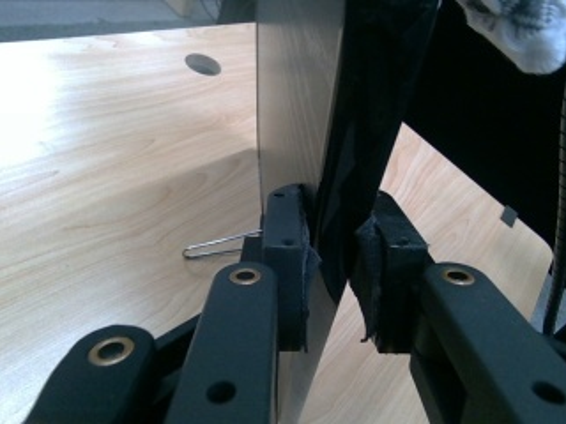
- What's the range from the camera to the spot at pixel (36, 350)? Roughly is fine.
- 25 centimetres
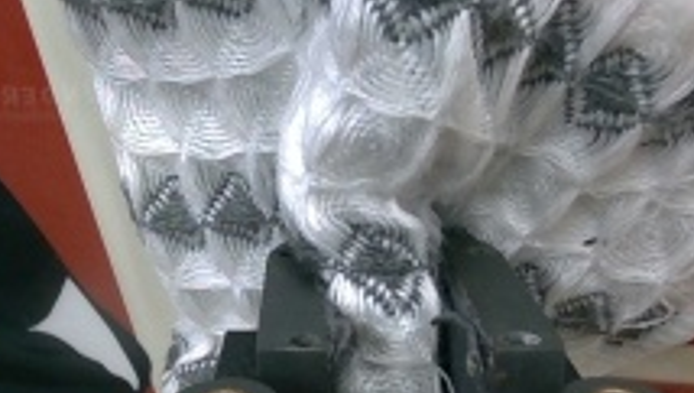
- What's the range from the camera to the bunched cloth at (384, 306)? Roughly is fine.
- 8 centimetres
